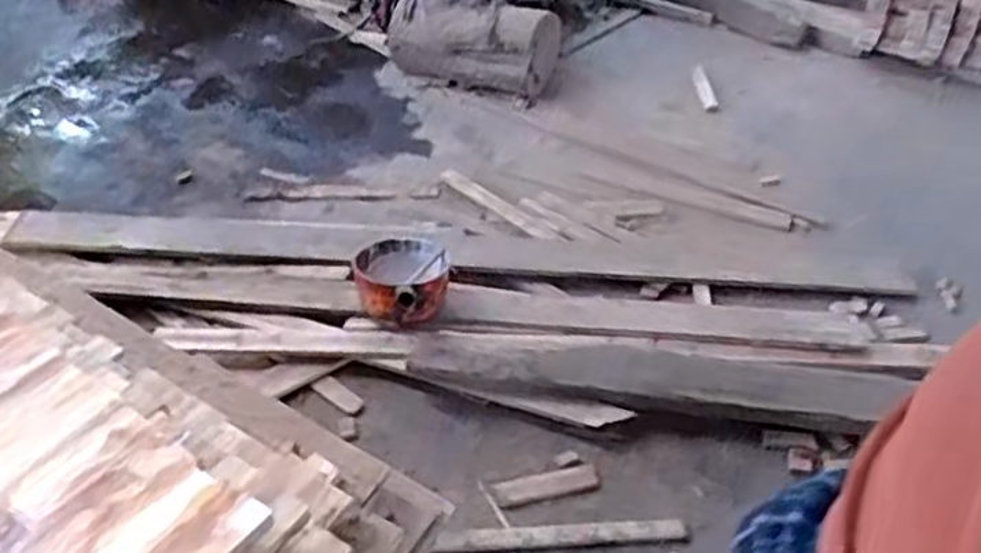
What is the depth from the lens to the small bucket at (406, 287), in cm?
193.3
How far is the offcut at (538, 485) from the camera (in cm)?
172.2
